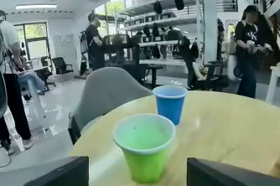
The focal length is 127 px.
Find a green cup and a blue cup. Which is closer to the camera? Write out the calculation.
Green cup: at (143, 145), depth ≈ 18.1 cm
Blue cup: at (170, 104), depth ≈ 24.7 cm
Comparison: 18.1 < 24.7
Closer: green cup
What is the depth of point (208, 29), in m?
2.153
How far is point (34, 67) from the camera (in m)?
3.089
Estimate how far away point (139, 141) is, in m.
0.180
